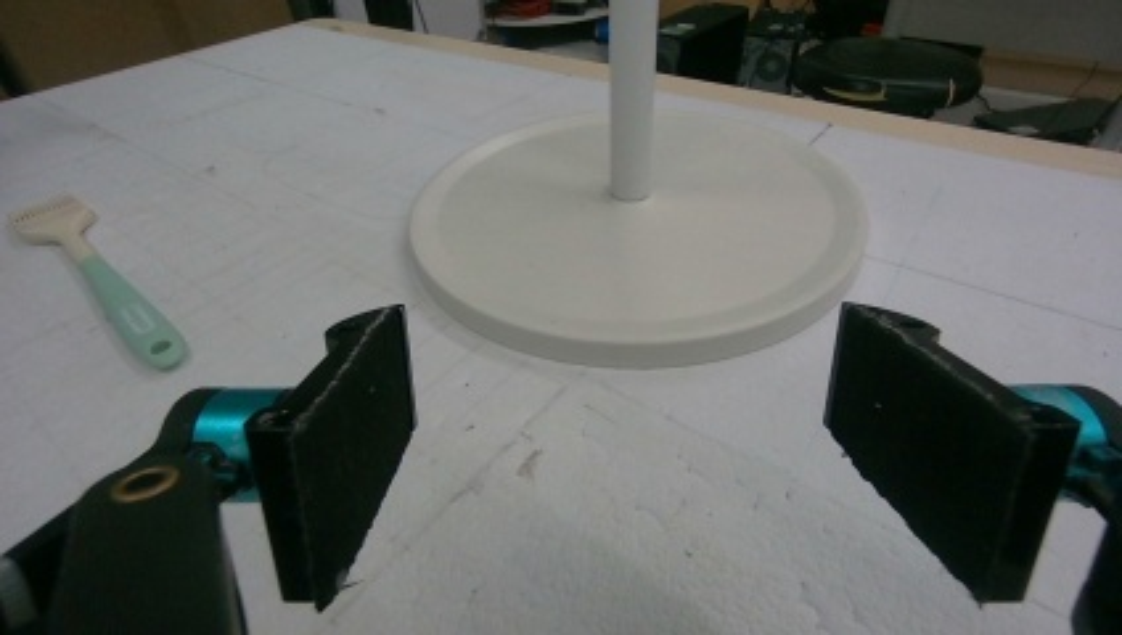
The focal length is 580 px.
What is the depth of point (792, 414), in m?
0.181
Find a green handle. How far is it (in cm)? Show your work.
Location: (154, 339)
Edges: (115, 327), (145, 297)
Size in pixels = sqrt((145 - 115)^2 + (327 - 297)^2) = 42 px
Physical size: about 1.7 cm
Depth = focal length * physical size / size in pixels = 580 * 1.7 / 42 = 23.5 cm
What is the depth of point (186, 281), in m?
0.259
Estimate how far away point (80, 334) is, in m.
0.233
